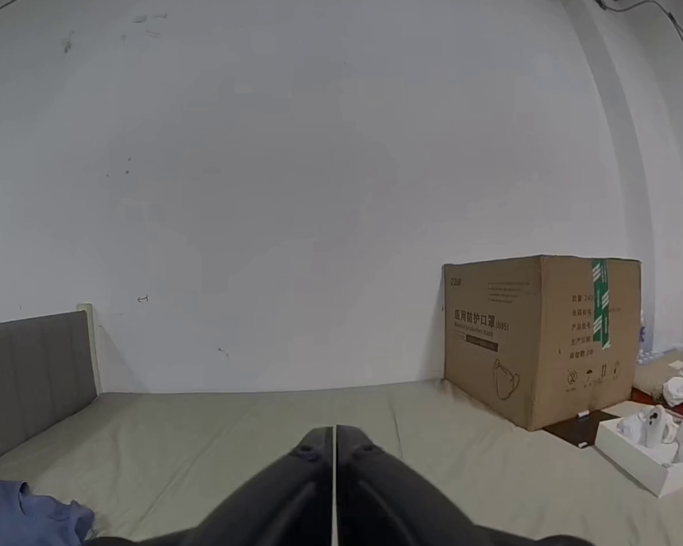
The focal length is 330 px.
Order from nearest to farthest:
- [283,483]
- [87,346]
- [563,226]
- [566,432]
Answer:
[283,483] < [566,432] < [87,346] < [563,226]

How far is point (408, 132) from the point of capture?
1329 millimetres

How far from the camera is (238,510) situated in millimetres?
59

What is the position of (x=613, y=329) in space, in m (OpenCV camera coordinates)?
(0.874, 0.163, 0.799)

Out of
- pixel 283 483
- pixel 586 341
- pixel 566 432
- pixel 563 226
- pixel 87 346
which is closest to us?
pixel 283 483

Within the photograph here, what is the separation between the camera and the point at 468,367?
3.692 feet

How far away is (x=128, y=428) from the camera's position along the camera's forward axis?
77.1 cm

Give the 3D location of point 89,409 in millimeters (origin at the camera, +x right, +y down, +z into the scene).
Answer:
(-916, 478, 877)

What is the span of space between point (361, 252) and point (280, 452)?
807 millimetres

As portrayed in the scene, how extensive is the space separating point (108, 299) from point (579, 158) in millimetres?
2466

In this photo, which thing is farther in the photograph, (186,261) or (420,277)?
(420,277)

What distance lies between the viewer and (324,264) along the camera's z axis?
4.146 feet

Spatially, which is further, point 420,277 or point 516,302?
point 420,277

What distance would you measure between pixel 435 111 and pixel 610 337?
1.165 metres

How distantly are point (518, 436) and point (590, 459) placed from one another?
22.0 cm

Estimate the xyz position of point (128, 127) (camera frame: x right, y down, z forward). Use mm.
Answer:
(-926, -664, 1155)

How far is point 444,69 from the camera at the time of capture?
1367mm

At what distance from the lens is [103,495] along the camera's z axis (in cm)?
43.8

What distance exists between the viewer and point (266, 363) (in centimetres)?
121.5

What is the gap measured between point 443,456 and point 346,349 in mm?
649

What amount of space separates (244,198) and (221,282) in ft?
1.121

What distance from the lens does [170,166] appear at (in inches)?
46.51

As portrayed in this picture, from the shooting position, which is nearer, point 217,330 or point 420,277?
point 217,330
